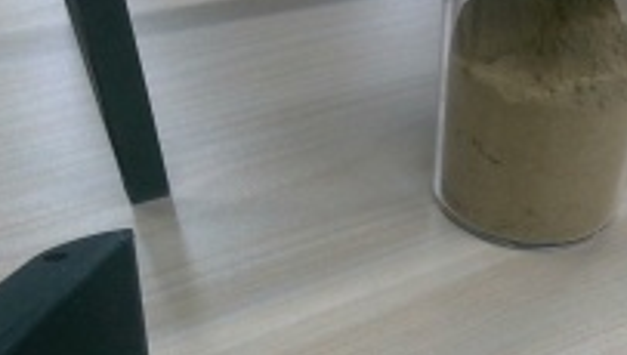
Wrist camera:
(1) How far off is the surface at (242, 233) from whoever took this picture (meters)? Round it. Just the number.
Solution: 0.28
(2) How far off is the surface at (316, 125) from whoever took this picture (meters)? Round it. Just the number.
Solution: 0.35
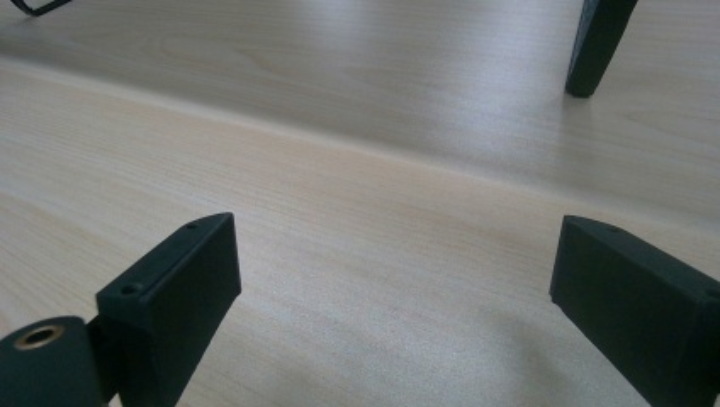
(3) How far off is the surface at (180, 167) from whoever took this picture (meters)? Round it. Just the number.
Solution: 0.21
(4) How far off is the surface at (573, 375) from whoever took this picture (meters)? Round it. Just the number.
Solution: 0.12
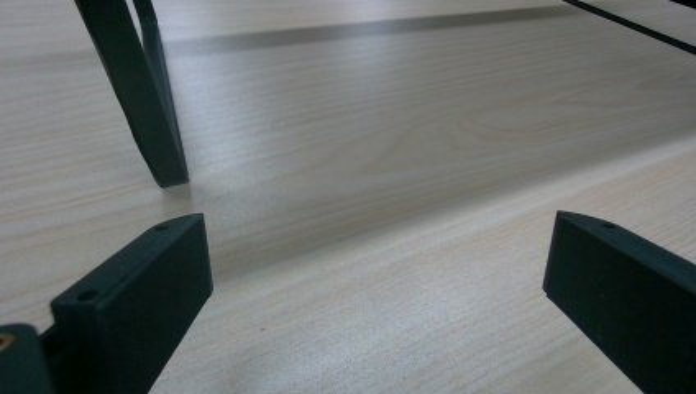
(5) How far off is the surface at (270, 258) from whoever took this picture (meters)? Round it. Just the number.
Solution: 0.11
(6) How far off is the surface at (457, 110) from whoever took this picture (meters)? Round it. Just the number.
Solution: 0.19
